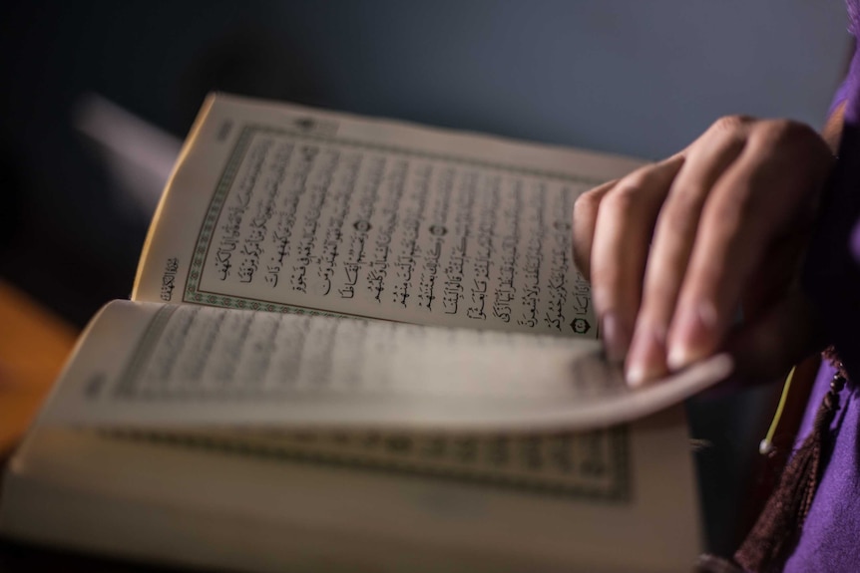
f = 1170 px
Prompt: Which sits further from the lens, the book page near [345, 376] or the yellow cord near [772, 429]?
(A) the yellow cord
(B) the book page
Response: (A)

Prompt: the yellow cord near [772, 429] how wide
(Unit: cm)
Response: 0.2 cm

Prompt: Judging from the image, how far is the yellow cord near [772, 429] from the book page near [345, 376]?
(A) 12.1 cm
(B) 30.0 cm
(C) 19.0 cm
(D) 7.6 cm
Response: (C)

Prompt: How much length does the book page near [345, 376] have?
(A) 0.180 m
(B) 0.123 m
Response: (A)

